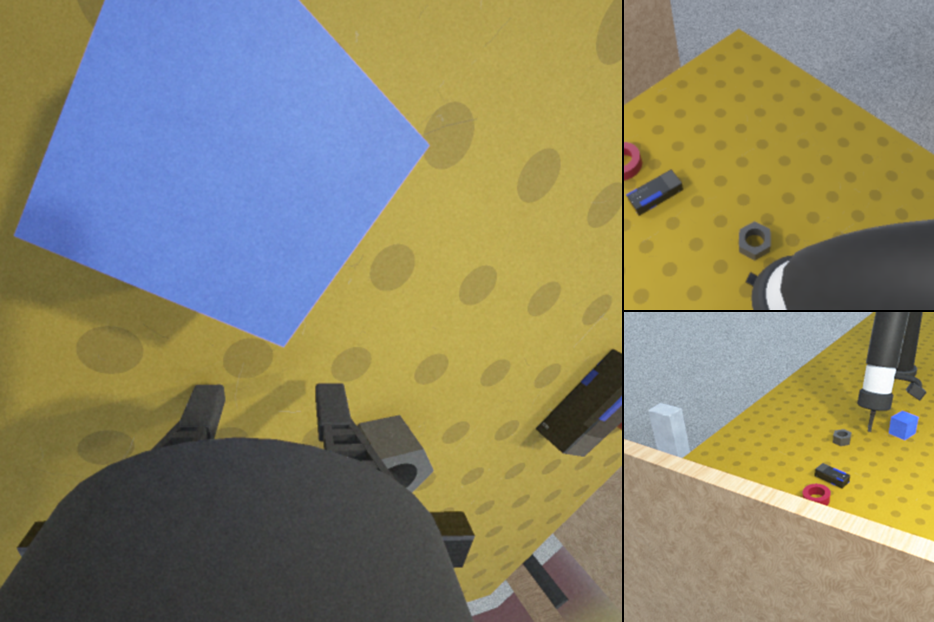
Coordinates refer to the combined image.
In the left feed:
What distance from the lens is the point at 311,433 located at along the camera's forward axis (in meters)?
0.147

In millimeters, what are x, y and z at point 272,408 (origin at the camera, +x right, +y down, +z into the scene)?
(-15, 40, 132)

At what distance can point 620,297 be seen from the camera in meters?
0.168

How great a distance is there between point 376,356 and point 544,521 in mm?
331

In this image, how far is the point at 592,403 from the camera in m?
0.191

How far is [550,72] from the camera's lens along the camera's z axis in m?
0.098

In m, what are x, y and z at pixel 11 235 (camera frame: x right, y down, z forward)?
(-0.072, -0.018, 0.076)

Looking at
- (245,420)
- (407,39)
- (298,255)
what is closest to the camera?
(298,255)

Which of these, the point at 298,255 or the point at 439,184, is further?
the point at 439,184

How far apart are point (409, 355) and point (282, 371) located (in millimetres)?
57

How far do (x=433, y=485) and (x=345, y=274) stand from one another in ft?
0.571

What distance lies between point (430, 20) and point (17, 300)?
0.423 feet

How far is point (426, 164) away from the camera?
0.100 metres

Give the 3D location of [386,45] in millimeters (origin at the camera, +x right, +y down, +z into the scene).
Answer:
(19, -67, 81)

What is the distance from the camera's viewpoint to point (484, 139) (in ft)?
0.334

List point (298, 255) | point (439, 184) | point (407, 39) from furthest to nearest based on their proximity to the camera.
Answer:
point (439, 184)
point (407, 39)
point (298, 255)

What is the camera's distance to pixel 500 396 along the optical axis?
180 millimetres

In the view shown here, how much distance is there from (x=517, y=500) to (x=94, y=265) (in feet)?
1.121

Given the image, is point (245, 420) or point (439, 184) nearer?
point (439, 184)

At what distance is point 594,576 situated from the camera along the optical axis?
477 mm

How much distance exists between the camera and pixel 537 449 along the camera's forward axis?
23.0 centimetres

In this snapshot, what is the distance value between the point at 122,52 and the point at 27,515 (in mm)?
161
